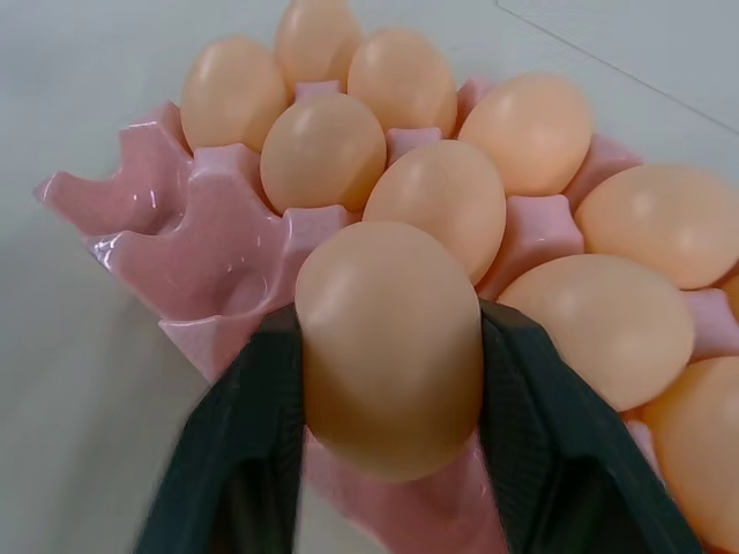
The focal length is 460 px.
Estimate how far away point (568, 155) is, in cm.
14.1
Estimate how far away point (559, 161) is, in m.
0.141
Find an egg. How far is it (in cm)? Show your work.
Position in the image: (532, 124)
Edges: (497, 88), (573, 176)
Apparent size = √((573 - 497)² + (176 - 88)²) = 116 px
Physical size ≈ 3.8 cm
Distance from the camera = focal length · physical size / apparent size = 460 · 3.8 / 116 = 15.1 cm
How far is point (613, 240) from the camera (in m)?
0.129
